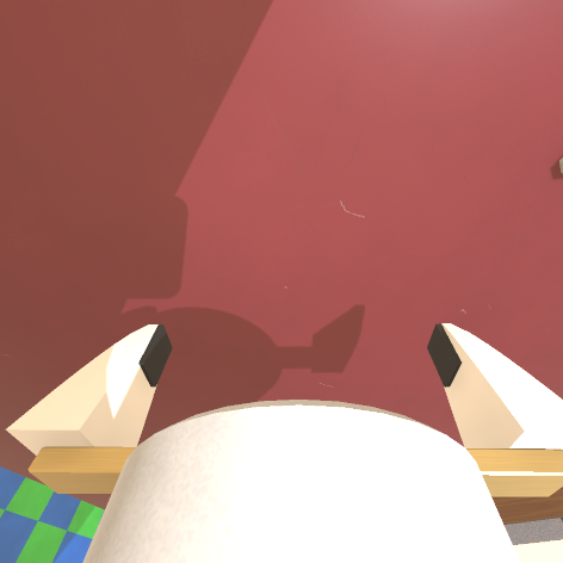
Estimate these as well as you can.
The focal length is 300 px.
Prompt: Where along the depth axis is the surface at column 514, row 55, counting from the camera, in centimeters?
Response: 9.5

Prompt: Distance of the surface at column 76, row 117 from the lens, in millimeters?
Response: 110

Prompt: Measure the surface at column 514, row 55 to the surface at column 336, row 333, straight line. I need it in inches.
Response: 5.4

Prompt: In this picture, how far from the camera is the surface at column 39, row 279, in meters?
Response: 0.155

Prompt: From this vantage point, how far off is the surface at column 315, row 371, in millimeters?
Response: 195

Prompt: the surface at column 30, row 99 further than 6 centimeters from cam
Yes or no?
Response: Yes.

